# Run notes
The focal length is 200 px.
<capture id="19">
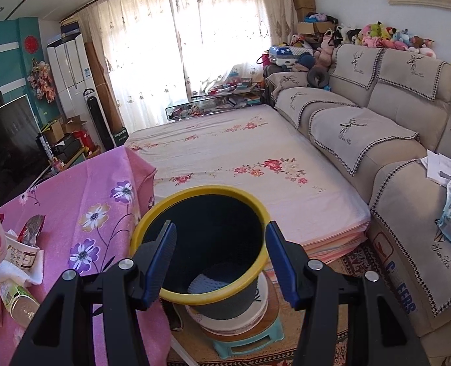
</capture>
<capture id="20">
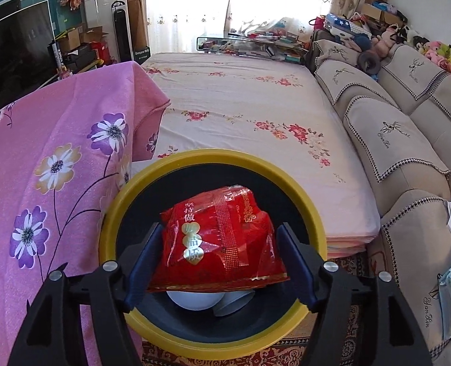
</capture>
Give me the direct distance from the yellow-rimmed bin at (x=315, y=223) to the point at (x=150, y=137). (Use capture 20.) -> Around 1.3 feet
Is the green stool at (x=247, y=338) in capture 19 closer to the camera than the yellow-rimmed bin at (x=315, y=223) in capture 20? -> No
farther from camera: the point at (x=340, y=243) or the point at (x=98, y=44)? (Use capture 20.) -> The point at (x=98, y=44)
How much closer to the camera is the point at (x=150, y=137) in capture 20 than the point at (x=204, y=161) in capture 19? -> 3.2 feet
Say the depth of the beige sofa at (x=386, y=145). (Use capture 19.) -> Around 2.4 feet
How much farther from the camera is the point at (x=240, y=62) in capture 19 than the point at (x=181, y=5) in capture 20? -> 2.2 feet
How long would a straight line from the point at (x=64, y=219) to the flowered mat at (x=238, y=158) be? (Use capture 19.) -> Around 3.9 feet
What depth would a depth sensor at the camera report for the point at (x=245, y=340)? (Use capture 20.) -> Around 0.4 feet
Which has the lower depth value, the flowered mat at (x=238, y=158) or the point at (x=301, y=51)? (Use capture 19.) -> The flowered mat at (x=238, y=158)
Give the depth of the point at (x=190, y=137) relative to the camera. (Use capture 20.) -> Around 3.2 feet
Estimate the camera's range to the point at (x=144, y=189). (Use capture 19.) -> Around 1.9 feet
